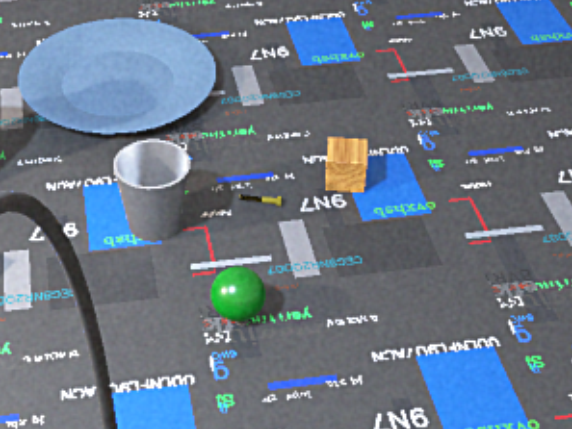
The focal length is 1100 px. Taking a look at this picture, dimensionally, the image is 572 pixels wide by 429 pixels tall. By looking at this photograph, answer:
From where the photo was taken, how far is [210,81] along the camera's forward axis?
3.930 ft

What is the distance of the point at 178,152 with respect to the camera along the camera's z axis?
1.022 m

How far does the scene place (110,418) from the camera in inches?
27.94

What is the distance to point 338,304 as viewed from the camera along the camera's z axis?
98.8 cm

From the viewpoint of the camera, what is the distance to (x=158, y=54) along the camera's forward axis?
1.253 metres

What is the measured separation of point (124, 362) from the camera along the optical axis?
3.043 ft

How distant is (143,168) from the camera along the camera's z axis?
40.93 inches

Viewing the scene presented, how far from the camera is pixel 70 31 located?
1262 millimetres
